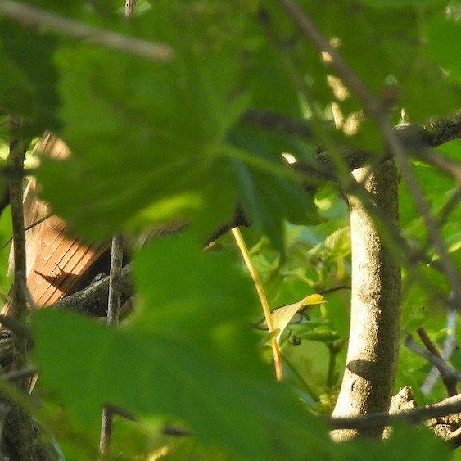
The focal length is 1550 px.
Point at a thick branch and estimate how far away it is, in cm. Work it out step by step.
Position in the image: (372, 305)
Endpoints: (364, 435), (384, 163)
Size in pixels = √((384 - 364)² + (435 - 163)²) = 273 px
Physical size ≈ 12.5 cm
Distance = focal length × physical size / size in pixels = 1550 × 12.5 / 273 = 71.0 cm
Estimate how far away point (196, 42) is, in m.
0.451
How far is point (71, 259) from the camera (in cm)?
99.8
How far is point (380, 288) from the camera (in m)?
0.716
